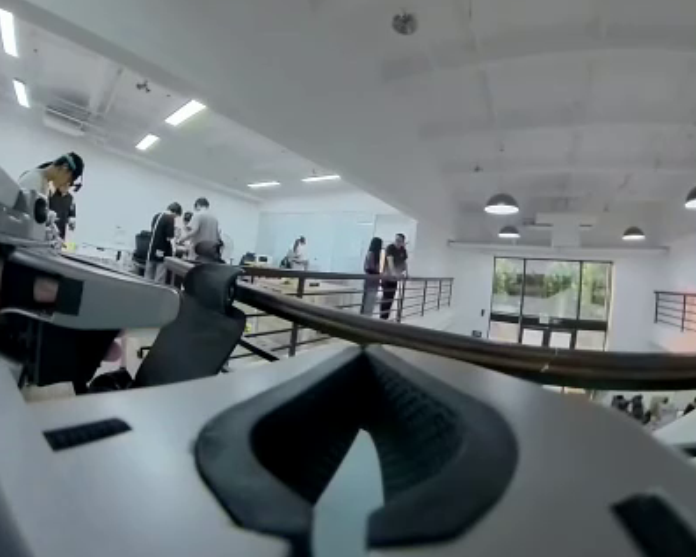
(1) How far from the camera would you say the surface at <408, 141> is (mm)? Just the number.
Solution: 3825
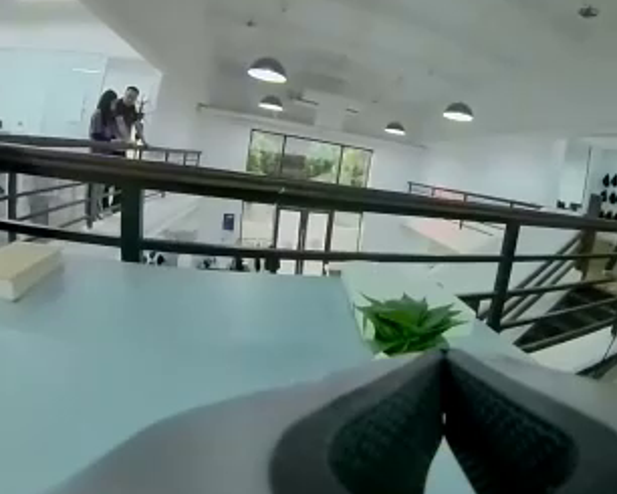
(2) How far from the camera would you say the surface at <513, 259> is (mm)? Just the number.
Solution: 1113
